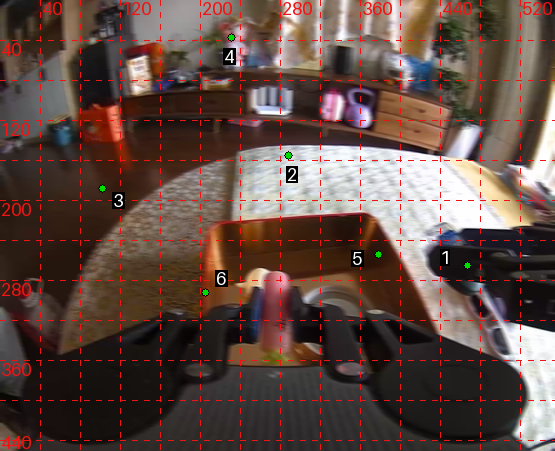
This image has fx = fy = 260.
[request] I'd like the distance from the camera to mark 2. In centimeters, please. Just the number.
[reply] 47.3
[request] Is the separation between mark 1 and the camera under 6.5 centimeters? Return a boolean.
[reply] false
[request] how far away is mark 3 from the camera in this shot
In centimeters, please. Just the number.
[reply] 130.6
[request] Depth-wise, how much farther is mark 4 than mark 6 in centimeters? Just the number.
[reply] 125.1
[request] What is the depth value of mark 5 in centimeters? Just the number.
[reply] 26.9
